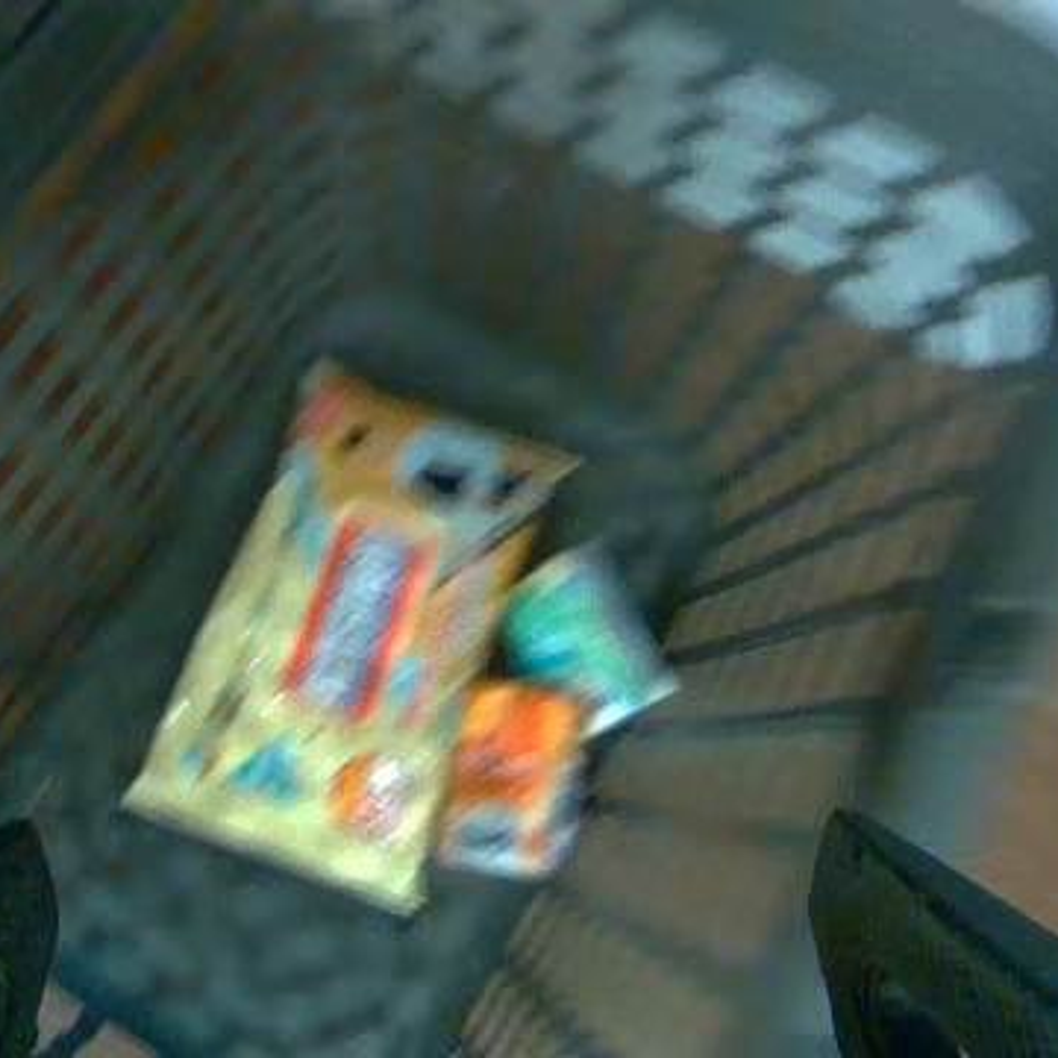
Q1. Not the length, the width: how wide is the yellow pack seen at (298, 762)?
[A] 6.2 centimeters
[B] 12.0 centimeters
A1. B

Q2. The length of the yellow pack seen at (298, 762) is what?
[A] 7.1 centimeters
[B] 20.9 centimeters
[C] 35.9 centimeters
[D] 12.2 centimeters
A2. B

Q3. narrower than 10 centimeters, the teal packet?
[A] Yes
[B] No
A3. A

